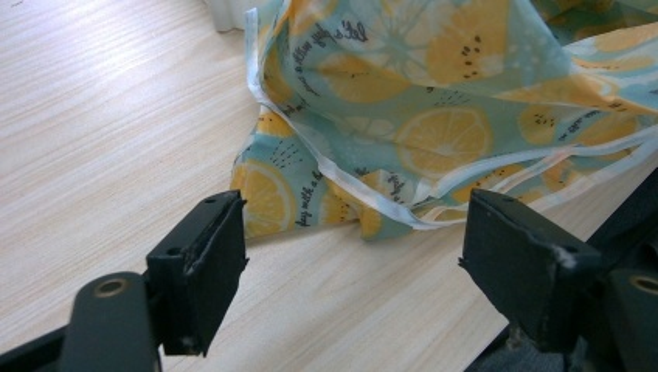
Query: Quick one: depth of the spot at (166, 230)? Tell me briefly.
Result: 6.8 in from the camera.
Query: Would you say the spot at (93, 22) sits under 4 in away from the camera?
Result: No
Query: For this image, determine the depth of the spot at (554, 220). Tell me briefly.
Result: Somewhere near 7.3 in.
Query: The spot at (568, 318) and the spot at (525, 118): which is further from the camera? Tell me briefly.
Result: It would be the spot at (525, 118).
Query: Is the spot at (436, 282) farther from the camera than the spot at (48, 45), or is it the other way around? Tell me briefly.
Result: Farther: the spot at (48, 45)
Query: Say how far the spot at (568, 318) is from the spot at (166, 230). Tell me briefly.
Result: That's roughly 6.6 in.
